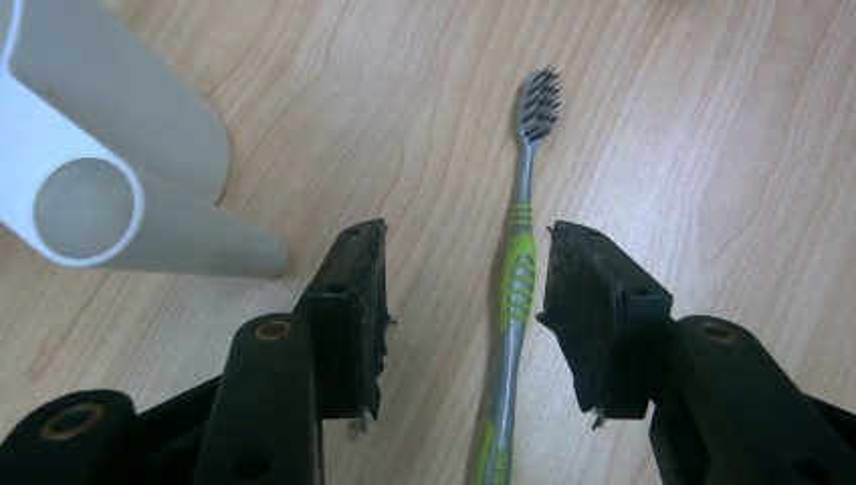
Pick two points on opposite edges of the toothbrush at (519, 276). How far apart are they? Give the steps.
True span ≈ 1.2 cm
Opposite edges: (502, 274), (534, 278)
Span in pixels = √((534 - 502)² + (278 - 274)²) = 32 px
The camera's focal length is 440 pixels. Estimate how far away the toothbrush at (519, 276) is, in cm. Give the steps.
Distance from the camera = focal length · true span / span in pixels = 440 · 1.2 / 32 = 16.5 cm
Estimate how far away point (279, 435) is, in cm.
5.2
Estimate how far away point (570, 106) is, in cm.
18.3
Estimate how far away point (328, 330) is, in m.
0.076
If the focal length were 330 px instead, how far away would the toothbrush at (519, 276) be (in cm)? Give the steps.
Distance from the camera = focal length · true span / span in pixels = 330 · 1.2 / 32 = 12.4 cm
